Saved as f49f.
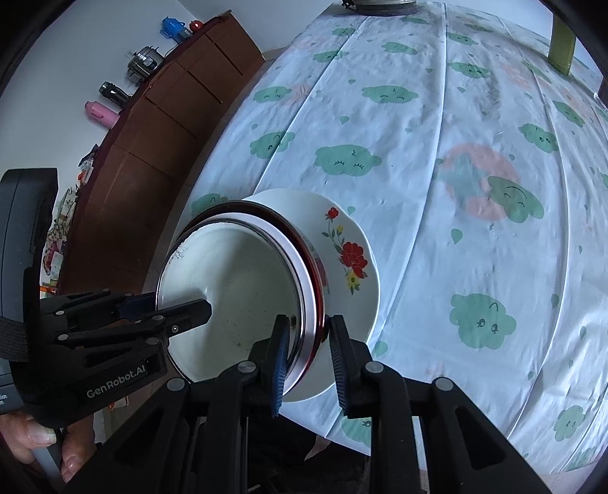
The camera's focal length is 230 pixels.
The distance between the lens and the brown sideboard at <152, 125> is 129.5 cm.
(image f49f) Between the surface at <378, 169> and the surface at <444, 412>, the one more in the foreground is the surface at <444, 412>.
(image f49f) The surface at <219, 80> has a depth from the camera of 161.3 cm.
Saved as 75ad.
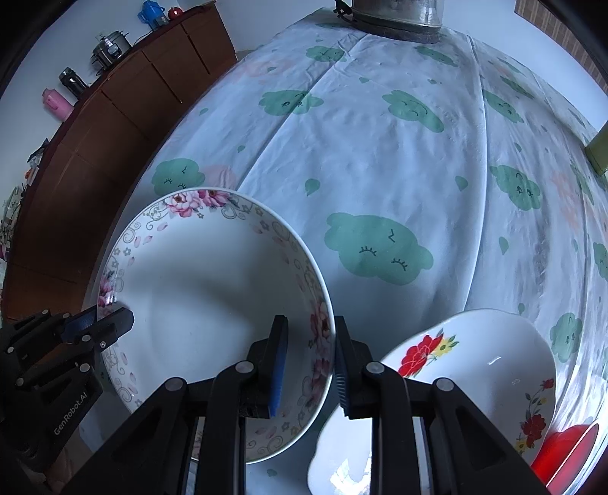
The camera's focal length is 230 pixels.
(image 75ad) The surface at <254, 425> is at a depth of 11.6 cm.
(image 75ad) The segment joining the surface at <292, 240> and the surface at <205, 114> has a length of 20.7 cm.
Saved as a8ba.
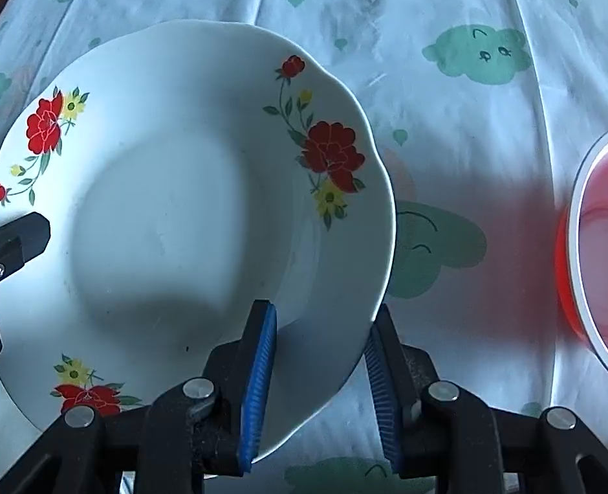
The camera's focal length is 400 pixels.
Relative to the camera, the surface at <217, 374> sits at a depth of 9.0 cm.
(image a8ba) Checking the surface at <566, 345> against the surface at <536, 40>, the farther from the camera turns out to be the surface at <536, 40>.
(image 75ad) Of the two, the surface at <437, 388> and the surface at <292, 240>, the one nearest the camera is the surface at <437, 388>.
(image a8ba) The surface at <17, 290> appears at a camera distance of 14.4 cm.
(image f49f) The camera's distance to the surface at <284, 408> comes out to 18.7 cm.
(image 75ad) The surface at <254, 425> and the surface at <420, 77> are 36.1 cm apart.
